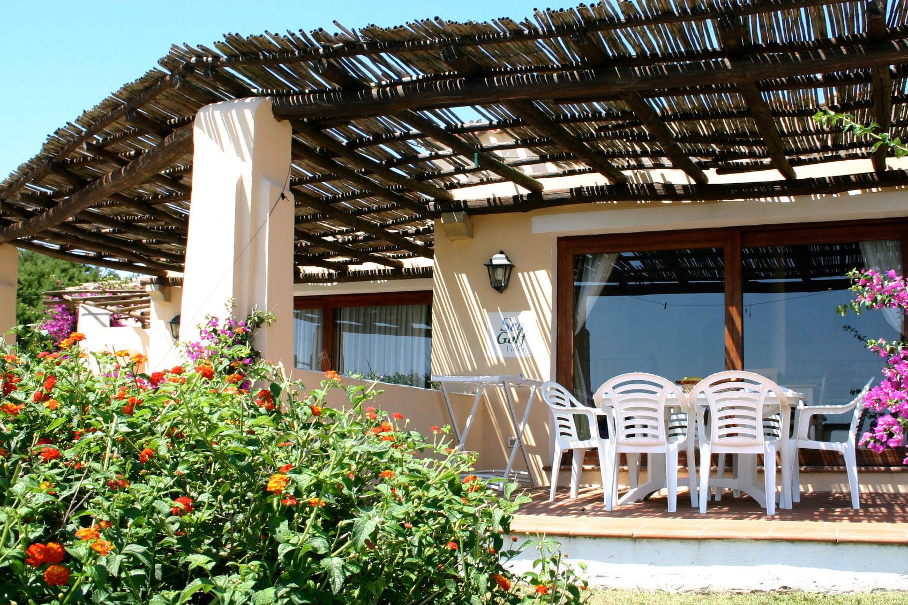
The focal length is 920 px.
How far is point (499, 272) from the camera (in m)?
8.062
